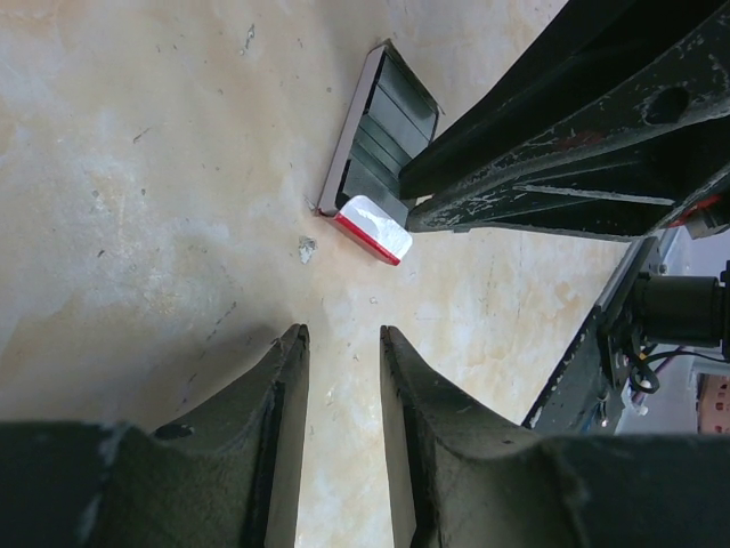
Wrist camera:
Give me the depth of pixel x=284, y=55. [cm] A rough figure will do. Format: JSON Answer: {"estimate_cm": 15}
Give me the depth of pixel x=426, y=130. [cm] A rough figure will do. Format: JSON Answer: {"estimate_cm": 19}
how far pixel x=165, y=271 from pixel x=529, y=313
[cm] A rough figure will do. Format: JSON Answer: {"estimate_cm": 23}
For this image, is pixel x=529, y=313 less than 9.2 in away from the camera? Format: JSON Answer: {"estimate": false}
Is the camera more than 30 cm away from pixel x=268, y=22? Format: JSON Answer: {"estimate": false}
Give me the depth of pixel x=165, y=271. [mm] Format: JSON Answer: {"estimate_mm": 123}
